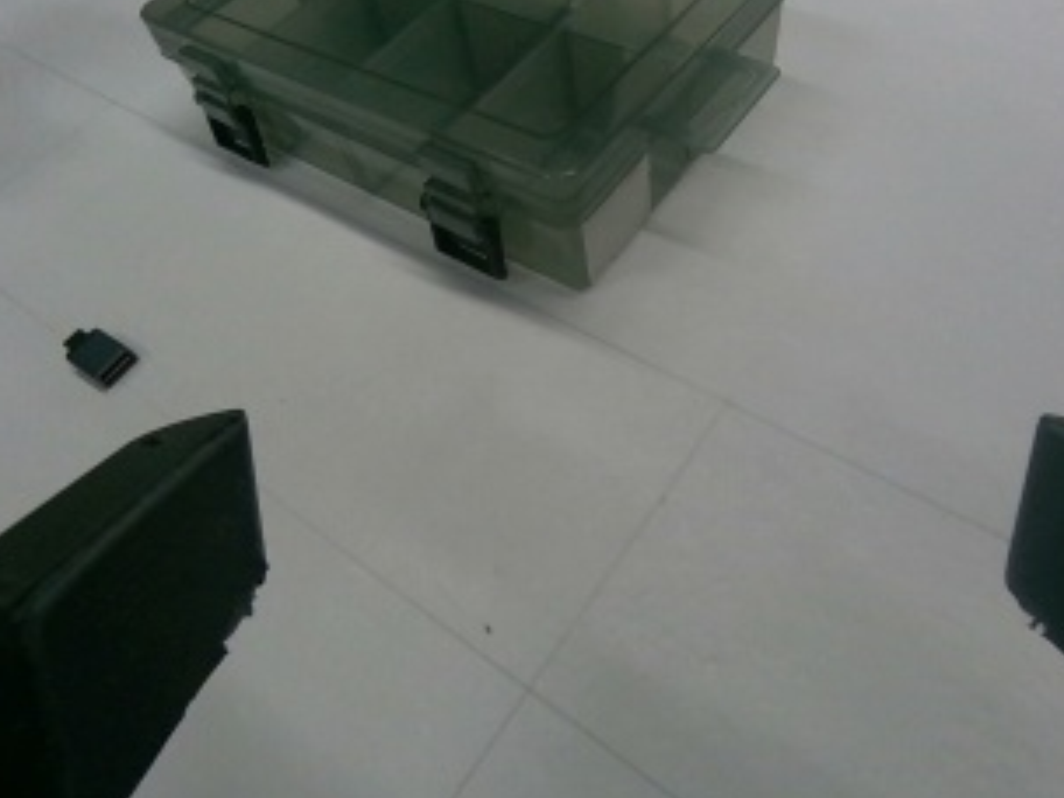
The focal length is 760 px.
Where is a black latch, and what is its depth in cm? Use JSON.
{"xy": [463, 229], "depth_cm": 22.9}
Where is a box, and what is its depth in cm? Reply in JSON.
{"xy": [400, 57], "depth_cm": 25.8}
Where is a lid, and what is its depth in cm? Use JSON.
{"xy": [467, 75], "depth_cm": 28.8}
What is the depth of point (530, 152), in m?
0.206
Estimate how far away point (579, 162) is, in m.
0.202
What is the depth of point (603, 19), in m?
0.258
